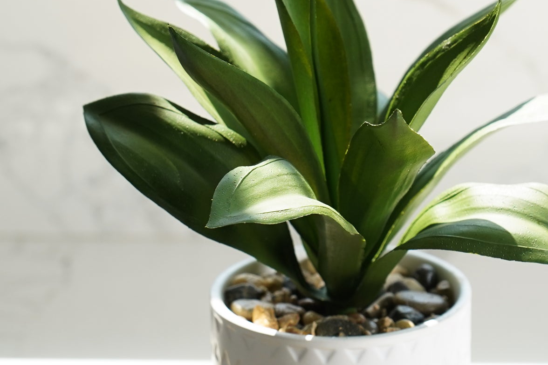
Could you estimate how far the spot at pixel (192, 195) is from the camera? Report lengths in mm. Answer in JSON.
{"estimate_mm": 624}

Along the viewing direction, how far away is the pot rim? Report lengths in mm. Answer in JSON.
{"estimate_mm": 602}

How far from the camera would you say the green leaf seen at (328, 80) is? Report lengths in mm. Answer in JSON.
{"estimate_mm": 640}

